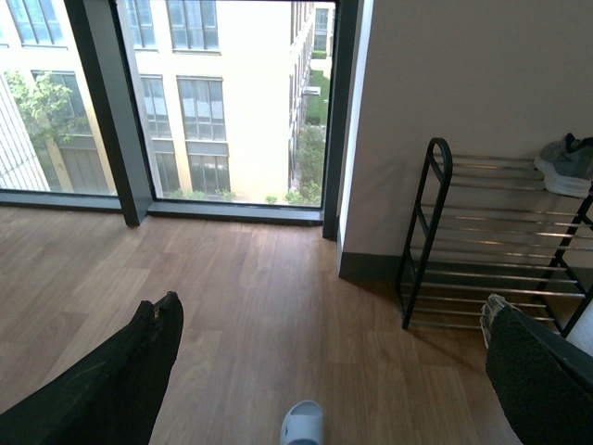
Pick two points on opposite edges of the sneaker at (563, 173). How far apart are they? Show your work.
Real size ≈ 12.0 cm
Endpoints: (563, 137), (563, 194)
Apparent size = 194 - 137 = 57 px
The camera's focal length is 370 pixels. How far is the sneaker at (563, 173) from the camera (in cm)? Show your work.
Distance = focal length * real size / apparent size = 370 * 12.0 / 57 = 77.9 cm
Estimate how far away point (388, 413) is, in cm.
80.4
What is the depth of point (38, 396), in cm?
6.1
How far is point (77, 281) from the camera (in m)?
1.199
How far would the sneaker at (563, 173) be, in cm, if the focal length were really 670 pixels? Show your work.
Distance = focal length * real size / apparent size = 670 * 12.0 / 57 = 141.1 cm
